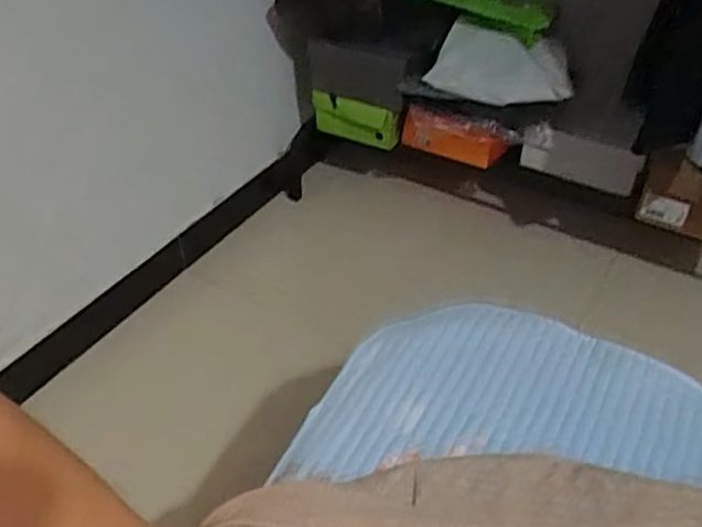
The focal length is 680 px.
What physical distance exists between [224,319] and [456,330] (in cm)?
66.2

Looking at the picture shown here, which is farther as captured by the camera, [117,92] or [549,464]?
[117,92]

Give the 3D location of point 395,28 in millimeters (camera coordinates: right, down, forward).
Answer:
(81, -433, 1261)

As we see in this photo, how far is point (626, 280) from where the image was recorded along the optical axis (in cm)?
143.9

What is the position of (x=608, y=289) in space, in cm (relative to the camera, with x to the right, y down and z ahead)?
(55.6, 5.6, 147.4)

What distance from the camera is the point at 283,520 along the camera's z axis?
0.589 m

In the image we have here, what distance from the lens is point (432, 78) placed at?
4.059 feet

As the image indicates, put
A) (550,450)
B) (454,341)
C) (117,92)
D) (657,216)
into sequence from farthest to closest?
(117,92) > (657,216) > (454,341) > (550,450)

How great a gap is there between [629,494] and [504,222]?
37.27 inches

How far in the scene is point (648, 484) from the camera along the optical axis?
613mm

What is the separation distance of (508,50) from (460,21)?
0.101 metres

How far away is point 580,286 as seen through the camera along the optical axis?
1.502m

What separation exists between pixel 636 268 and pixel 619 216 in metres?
0.149

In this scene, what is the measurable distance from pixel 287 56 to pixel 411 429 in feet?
3.069

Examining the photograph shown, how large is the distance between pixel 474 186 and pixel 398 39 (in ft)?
1.196

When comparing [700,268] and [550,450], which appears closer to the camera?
[550,450]

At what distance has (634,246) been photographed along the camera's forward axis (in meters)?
1.371

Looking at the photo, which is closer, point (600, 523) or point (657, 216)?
point (600, 523)

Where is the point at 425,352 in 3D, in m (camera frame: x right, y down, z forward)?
(0.081, 0.096, 0.738)

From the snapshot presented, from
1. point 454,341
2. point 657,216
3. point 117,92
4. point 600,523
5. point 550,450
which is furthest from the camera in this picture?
point 117,92

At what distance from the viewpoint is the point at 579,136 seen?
1209 mm

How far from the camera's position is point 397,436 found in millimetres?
670

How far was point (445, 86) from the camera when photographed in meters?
1.236
